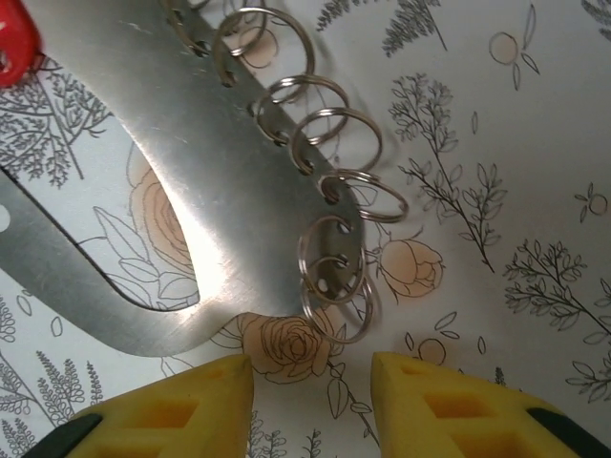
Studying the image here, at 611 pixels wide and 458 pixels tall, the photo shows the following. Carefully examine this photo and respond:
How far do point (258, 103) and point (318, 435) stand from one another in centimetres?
9.5

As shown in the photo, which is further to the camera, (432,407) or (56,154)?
(56,154)

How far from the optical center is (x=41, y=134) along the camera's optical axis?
97 millimetres

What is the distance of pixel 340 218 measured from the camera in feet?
0.34

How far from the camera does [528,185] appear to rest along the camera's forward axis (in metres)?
0.10

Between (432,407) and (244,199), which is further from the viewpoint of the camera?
(244,199)

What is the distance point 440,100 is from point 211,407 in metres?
0.09

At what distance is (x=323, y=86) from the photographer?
3.92 inches

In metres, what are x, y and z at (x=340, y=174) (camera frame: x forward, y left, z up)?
(0.102, -0.009, 0.015)

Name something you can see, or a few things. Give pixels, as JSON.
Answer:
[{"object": "keyring", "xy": [328, 191]}]

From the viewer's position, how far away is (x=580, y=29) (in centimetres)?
10.2

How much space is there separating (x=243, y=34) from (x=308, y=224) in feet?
0.17

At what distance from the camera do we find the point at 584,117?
0.341ft

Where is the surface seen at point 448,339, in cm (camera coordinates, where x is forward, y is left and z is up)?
(10.7, -4.1, -3.2)

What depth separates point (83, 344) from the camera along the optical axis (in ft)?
0.34

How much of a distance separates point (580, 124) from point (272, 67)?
88mm

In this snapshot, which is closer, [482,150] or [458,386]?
[458,386]

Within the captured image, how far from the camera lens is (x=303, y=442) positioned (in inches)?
4.24
